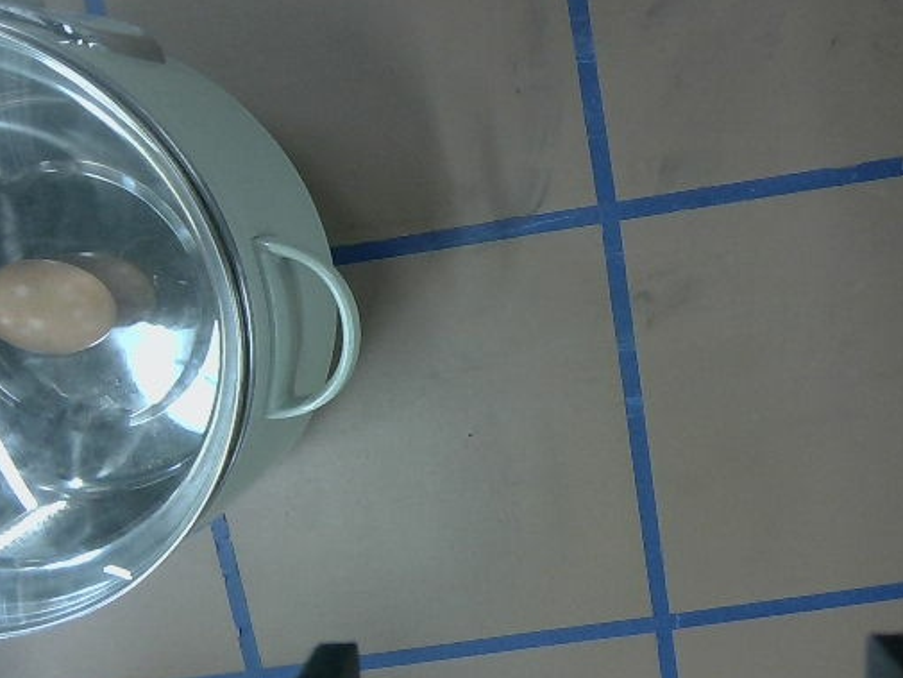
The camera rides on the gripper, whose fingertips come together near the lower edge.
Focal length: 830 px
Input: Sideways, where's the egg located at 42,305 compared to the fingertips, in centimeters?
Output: Close to 24.0 centimeters left.
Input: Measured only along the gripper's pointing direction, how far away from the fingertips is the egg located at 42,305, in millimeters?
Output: 221 millimeters more.
